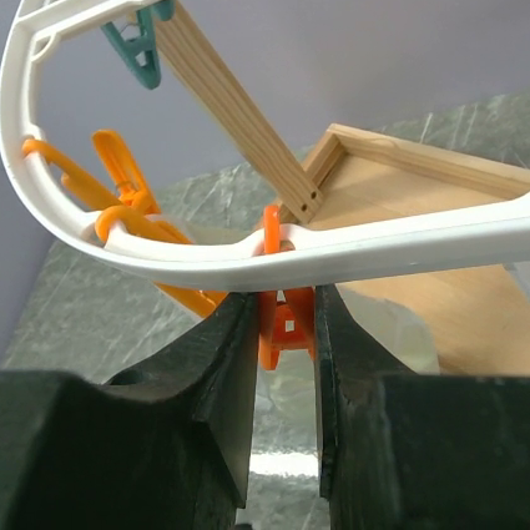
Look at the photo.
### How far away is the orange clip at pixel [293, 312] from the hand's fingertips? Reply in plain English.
Roughly 37 mm.

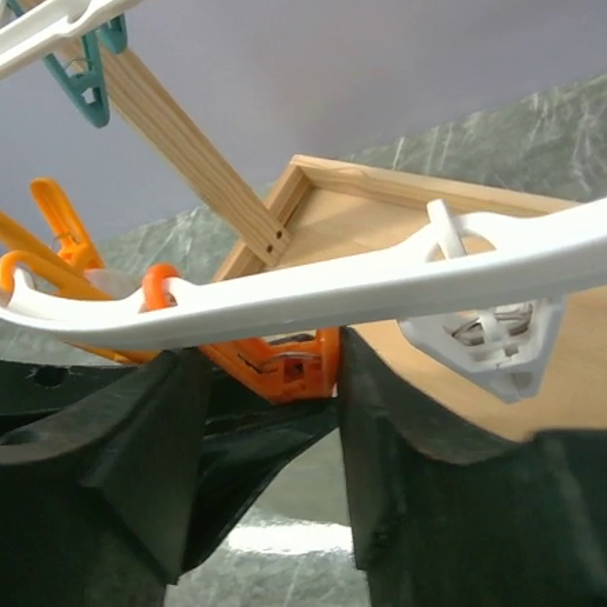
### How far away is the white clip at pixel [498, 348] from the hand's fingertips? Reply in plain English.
Roughly 59 mm.

